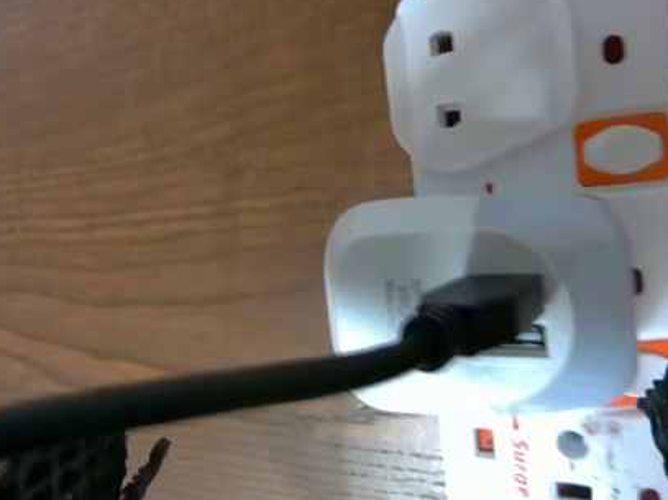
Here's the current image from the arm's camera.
Camera-to-point at <100, 35> range?
Answer: about 0.237 meters
Seen from the camera, which is farther off, the point at <161, 494> or the point at <549, 368>?
Answer: the point at <161, 494>
Camera distance of the point at <97, 38>?
Answer: about 0.238 meters
How far does the point at <549, 368> sit from the point at <532, 236>?
Answer: about 0.026 meters
